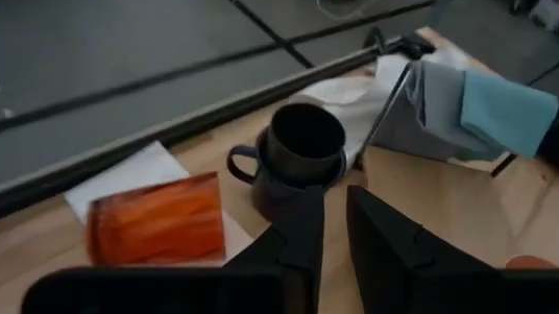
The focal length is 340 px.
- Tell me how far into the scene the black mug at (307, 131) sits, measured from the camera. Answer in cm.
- 37.5 centimetres or so.
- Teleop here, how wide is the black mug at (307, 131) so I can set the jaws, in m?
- About 0.078 metres.
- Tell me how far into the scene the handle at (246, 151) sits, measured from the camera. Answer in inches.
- It's about 14.9 inches away.
